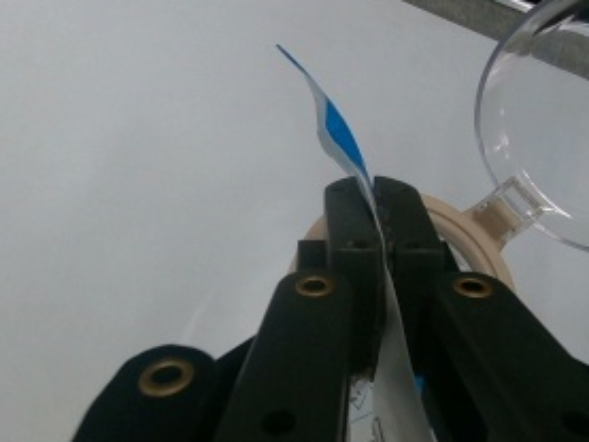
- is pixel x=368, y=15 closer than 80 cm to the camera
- yes
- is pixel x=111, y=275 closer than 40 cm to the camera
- yes
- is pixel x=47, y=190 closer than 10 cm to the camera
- no
